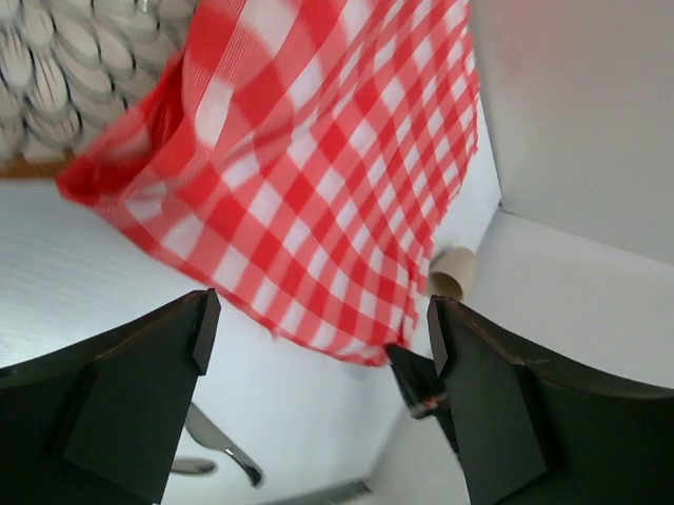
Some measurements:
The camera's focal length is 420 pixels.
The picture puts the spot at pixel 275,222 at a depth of 38.2 centimetres.
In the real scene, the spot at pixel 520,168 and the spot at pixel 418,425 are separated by 60.1 centimetres, point to point.
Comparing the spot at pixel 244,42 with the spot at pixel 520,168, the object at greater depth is the spot at pixel 520,168.
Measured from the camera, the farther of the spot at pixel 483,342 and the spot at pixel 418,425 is the spot at pixel 418,425.
